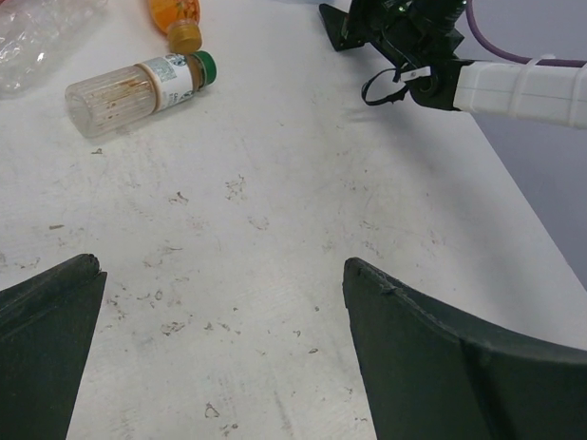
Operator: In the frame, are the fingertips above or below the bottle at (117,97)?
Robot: In the frame, the fingertips are below the bottle at (117,97).
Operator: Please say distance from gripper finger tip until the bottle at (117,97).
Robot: Close to 305 mm.
